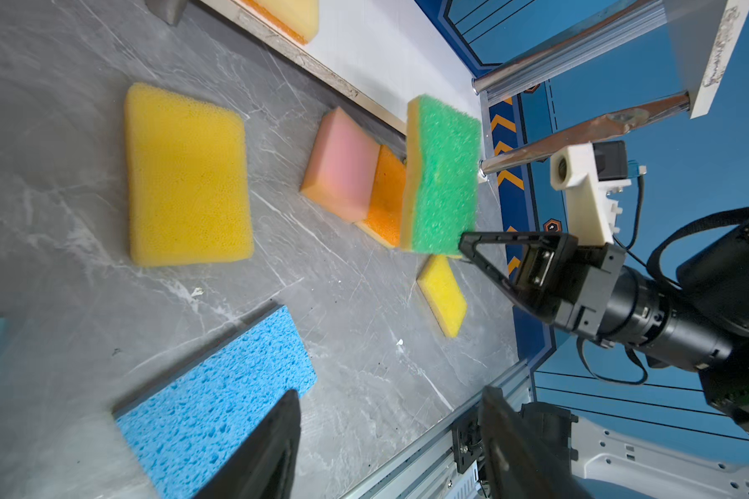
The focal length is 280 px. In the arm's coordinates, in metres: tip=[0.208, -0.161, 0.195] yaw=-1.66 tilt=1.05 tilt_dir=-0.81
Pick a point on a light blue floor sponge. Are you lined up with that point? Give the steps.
Light blue floor sponge: pixel (185, 430)
Where the gripper would land if lowered straight down: (206, 360)
Gap right in the image ≈ -0.006 m
Gap up in the image ≈ -0.040 m
Image right, in the arm's axes = (cos(yaw), sin(yaw)) = (cos(-1.66), sin(-1.66)) = (-0.089, -0.996)
Image up, in the arm's axes = (-sin(yaw), cos(yaw)) = (0.996, -0.089)
Move = gap right × image right + gap up × image up = -0.006 × (-0.089, -0.996) + (-0.040) × (0.996, -0.089) = (-0.039, 0.010) m
Target = tip + move = (0.208, -0.161) + (-0.039, 0.010) = (0.169, -0.151) m
Distance to move = √((-0.039)² + 0.010²) = 0.040 m
Lined up (within 0.02 m)? 0.040 ≥ 0.02, so no
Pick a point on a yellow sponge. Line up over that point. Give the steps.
Yellow sponge: pixel (185, 137)
Where the gripper would land if lowered straight down: (206, 360)
Gap right in the image ≈ -0.038 m
Gap up in the image ≈ 0.142 m
Image right, in the arm's axes = (cos(yaw), sin(yaw)) = (cos(-1.66), sin(-1.66)) = (-0.089, -0.996)
Image up, in the arm's axes = (-sin(yaw), cos(yaw)) = (0.996, -0.089)
Move = gap right × image right + gap up × image up = -0.038 × (-0.089, -0.996) + 0.142 × (0.996, -0.089) = (0.145, 0.025) m
Target = tip + move = (0.208, -0.161) + (0.145, 0.025) = (0.353, -0.136) m
Distance to move = √(0.145² + 0.025²) = 0.147 m
Lined up before the move (within 0.02 m)? 0.147 ≥ 0.02, so no
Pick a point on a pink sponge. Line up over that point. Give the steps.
Pink sponge: pixel (341, 169)
Where the gripper would land if lowered straight down: (206, 360)
Gap right in the image ≈ 0.096 m
Gap up in the image ≈ 0.171 m
Image right, in the arm's axes = (cos(yaw), sin(yaw)) = (cos(-1.66), sin(-1.66)) = (-0.089, -0.996)
Image up, in the arm's axes = (-sin(yaw), cos(yaw)) = (0.996, -0.089)
Move = gap right × image right + gap up × image up = 0.096 × (-0.089, -0.996) + 0.171 × (0.996, -0.089) = (0.162, -0.111) m
Target = tip + move = (0.208, -0.161) + (0.162, -0.111) = (0.370, -0.272) m
Distance to move = √(0.162² + (-0.111)²) = 0.196 m
Lined up before the move (within 0.02 m)? 0.196 ≥ 0.02, so no
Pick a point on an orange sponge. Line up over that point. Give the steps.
Orange sponge: pixel (380, 224)
Where the gripper would land if lowered straight down: (206, 360)
Gap right in the image ≈ 0.170 m
Gap up in the image ≈ 0.134 m
Image right, in the arm's axes = (cos(yaw), sin(yaw)) = (cos(-1.66), sin(-1.66)) = (-0.089, -0.996)
Image up, in the arm's axes = (-sin(yaw), cos(yaw)) = (0.996, -0.089)
Move = gap right × image right + gap up × image up = 0.170 × (-0.089, -0.996) + 0.134 × (0.996, -0.089) = (0.118, -0.181) m
Target = tip + move = (0.208, -0.161) + (0.118, -0.181) = (0.326, -0.342) m
Distance to move = √(0.118² + (-0.181)²) = 0.216 m
Lined up before the move (within 0.02 m)? 0.216 ≥ 0.02, so no
